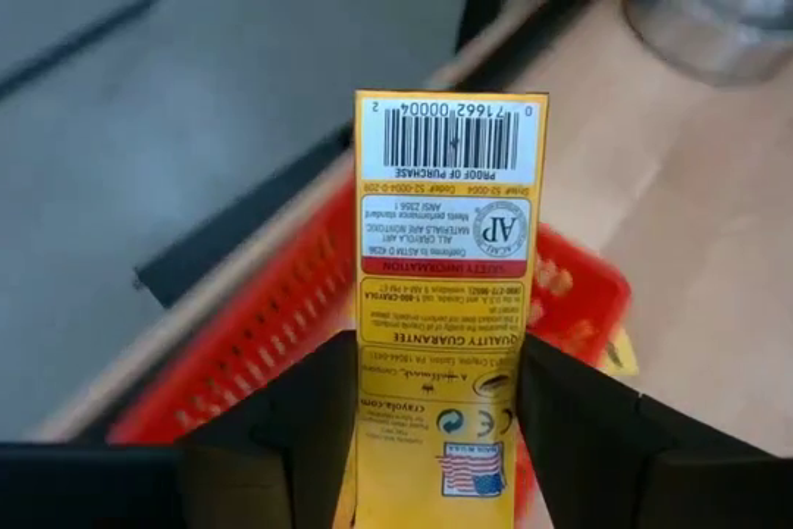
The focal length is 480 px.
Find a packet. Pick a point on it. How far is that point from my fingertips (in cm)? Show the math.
Where the fingertips would meet: pixel (433, 352), depth ≈ 11.0 cm
Packet: pixel (450, 252), depth ≈ 9.3 cm
Forward = object depth - fingertip depth = 9.3 - 11.0 = -1.7 cm
Right of the fingertips ≈ 0.2 cm
Down from the fingertips ≈ -2.2 cm
Distance = sqrt(forward^2 + right^2 + down^2) = sqrt((-1.7)^2 + 0.2^2 + (-2.2)^2) = 2.8 cm
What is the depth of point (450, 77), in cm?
28.0
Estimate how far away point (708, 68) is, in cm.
31.5
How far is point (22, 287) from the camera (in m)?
0.98
